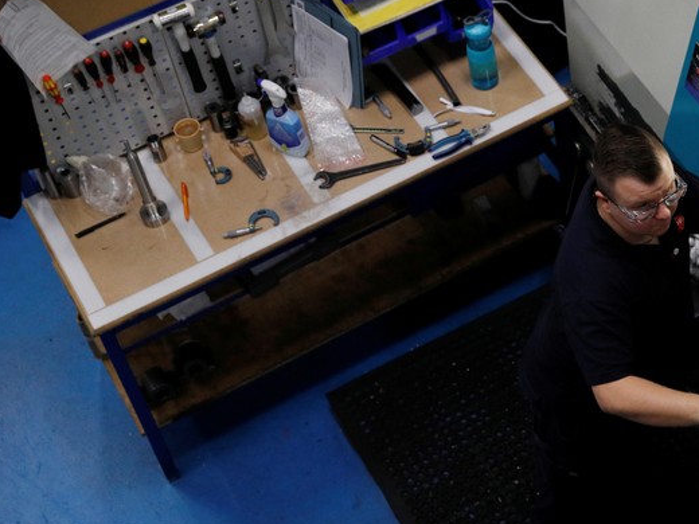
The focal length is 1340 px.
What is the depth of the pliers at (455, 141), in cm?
348.8
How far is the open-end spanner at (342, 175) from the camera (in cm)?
346.5
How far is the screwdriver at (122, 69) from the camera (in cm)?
336.3
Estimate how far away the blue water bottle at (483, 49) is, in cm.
354.7
